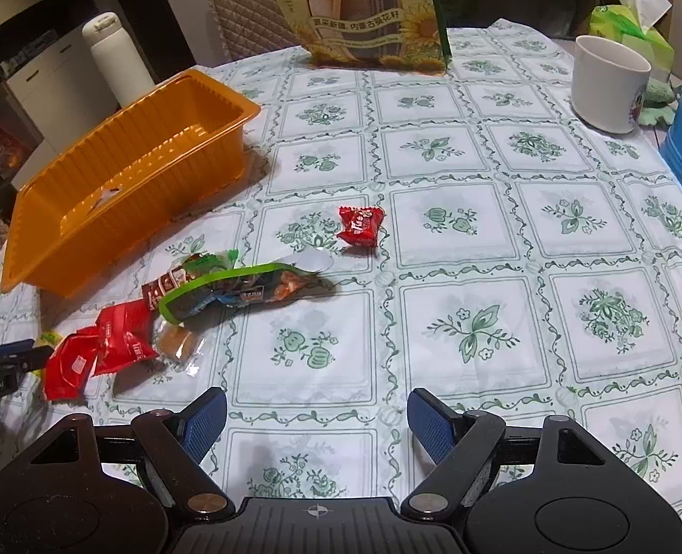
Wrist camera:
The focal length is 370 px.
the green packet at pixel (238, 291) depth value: 22cm.
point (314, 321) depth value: 23cm.
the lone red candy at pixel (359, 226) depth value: 24cm.
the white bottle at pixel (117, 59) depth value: 43cm.
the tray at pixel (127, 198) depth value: 26cm.
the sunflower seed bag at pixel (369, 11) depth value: 35cm.
